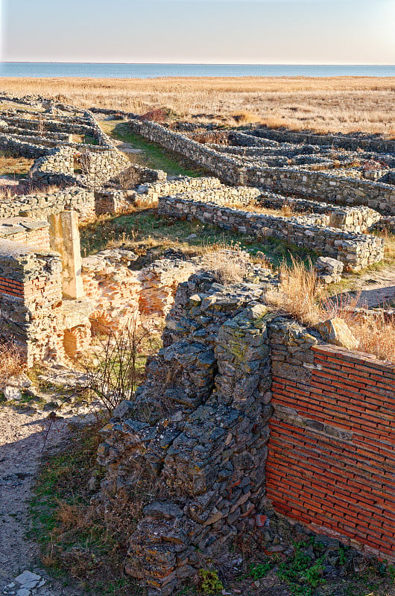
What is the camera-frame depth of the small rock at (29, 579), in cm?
533.6
